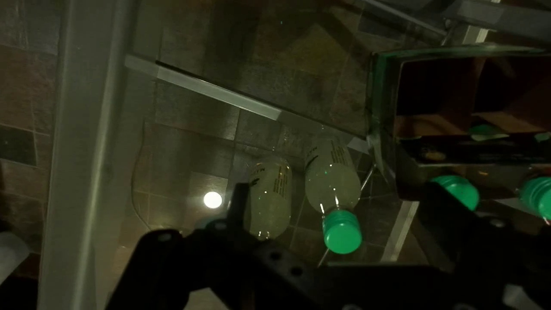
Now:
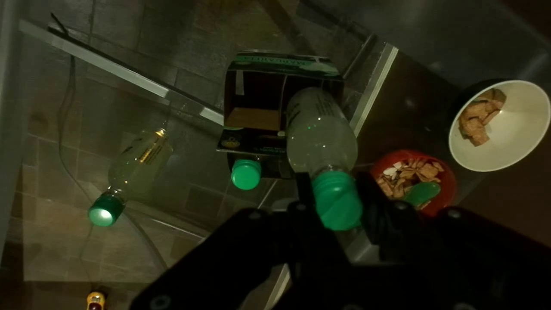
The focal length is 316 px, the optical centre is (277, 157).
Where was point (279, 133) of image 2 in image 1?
[474, 137]
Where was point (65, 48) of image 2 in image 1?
[169, 78]
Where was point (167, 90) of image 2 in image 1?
[280, 112]
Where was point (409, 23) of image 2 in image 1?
out of view
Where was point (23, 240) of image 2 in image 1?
hidden
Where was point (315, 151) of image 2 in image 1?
out of view
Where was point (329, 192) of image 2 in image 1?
moved
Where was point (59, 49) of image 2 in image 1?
[164, 82]
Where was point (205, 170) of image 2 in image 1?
hidden
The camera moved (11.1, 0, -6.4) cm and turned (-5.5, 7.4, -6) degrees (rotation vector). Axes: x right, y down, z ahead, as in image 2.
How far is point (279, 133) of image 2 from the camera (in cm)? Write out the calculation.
In image 1: (474, 137)
Lens distortion: small
With the camera's turn undone = (474, 137) rotated by (5.5, -7.4, 6) degrees = (425, 126)
Disparity in x = 425 - 279 = 146 px
Pixels from centre = 425 - 277 = 148 px
Depth = (focal length * move right - pixels from centre * move ahead) / disparity = (316 * 11.1 - 148 * (-6.4)) / 146 = (3507.6 - (-947.2)) / 146 = 4454.8 / 146 = 30.5 cm
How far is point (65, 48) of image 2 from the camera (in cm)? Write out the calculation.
In image 1: (169, 78)
Lens distortion: small
With the camera's turn undone = (169, 78) rotated by (5.5, -7.4, 6) degrees = (128, 25)
Disparity in x = 128 - 65 = 63 px
Pixels from centre = 128 - 277 = -149 px
Depth = (focal length * move right - pixels from centre * move ahead) / disparity = (316 * 11.1 - (-149) * (-6.4)) / 63 = (3507.6 - 953.6) / 63 = 2554 / 63 = 40.5 cm
